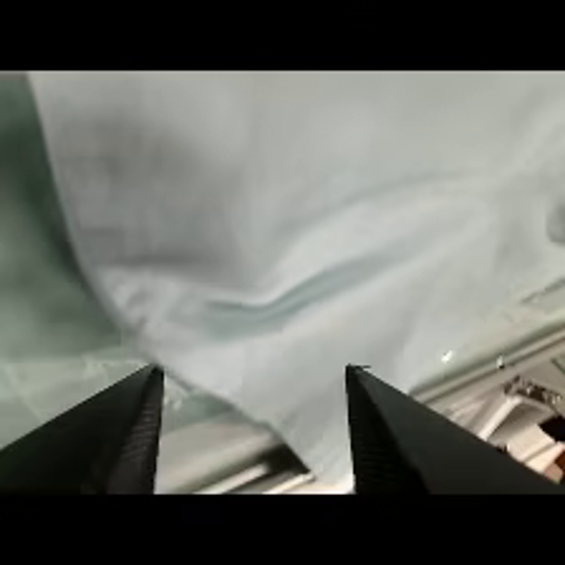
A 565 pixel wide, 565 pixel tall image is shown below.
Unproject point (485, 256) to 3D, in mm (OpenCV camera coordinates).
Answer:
(101, -17, 274)

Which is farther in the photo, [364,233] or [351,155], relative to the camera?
[364,233]

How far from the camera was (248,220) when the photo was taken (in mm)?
170

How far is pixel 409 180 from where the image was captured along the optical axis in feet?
0.66

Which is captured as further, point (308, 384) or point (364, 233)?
point (308, 384)

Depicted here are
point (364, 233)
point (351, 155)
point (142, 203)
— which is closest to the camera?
point (142, 203)

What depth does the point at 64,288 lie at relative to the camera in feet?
0.49

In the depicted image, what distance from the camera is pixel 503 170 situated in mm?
230

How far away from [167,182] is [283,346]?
0.10 metres

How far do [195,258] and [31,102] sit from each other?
0.07 metres

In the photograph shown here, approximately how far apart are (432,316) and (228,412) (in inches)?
4.38

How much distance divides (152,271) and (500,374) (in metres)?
0.32

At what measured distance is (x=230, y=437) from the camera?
0.858 feet

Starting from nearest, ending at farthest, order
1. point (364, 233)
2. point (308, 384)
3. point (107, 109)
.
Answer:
point (107, 109) → point (364, 233) → point (308, 384)

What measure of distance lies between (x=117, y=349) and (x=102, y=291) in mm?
27

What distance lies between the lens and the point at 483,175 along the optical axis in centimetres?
22.4

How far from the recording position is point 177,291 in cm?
17.5

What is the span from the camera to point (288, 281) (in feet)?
0.66

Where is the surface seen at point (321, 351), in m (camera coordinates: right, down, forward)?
(0.024, 0.025, 0.252)

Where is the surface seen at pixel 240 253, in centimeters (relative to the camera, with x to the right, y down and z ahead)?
(-0.7, -1.1, 17.8)

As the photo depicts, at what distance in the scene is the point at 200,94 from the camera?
0.435 ft

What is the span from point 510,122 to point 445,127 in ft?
0.12
